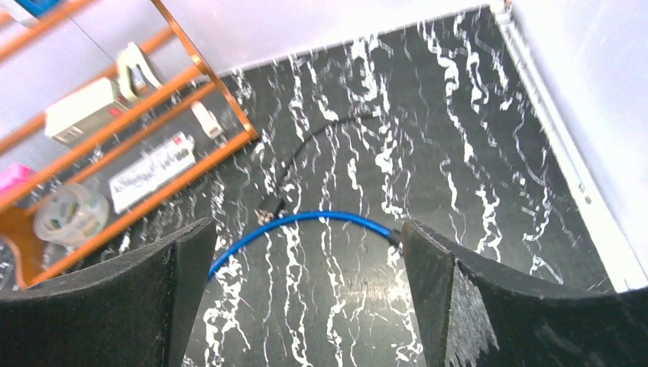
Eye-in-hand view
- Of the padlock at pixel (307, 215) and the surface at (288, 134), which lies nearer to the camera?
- the padlock at pixel (307, 215)
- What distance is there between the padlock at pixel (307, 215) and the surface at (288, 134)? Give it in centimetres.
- approx. 16.9 cm
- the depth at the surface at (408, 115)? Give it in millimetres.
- approx. 555 mm
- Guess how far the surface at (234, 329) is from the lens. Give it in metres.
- approx. 0.480 m
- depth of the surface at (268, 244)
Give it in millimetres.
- approx. 523 mm
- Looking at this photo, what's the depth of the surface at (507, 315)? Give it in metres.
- approx. 0.065 m
